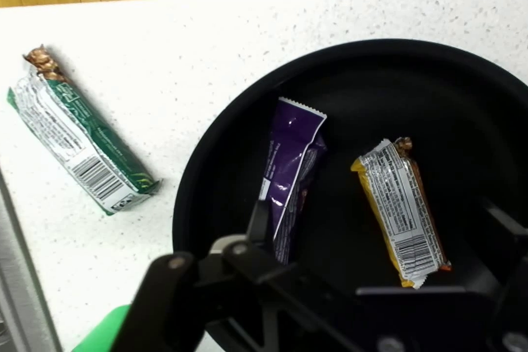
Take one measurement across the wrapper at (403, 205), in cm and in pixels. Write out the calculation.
Actual span ≈ 11.0 cm
Endpoints: (377, 145), (432, 272)
Span in pixels = √((432 - 377)² + (272 - 145)²) = 138 px
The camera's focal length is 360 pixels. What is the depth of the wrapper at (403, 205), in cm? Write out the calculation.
Depth = focal length · actual span / span in pixels = 360 · 11.0 / 138 = 28.7 cm
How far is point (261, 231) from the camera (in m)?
0.129
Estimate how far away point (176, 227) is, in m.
0.240
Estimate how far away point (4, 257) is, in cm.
31.9
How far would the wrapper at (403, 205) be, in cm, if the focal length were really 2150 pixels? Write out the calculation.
Depth = focal length · actual span / span in pixels = 2150 · 11.0 / 138 = 171.4 cm
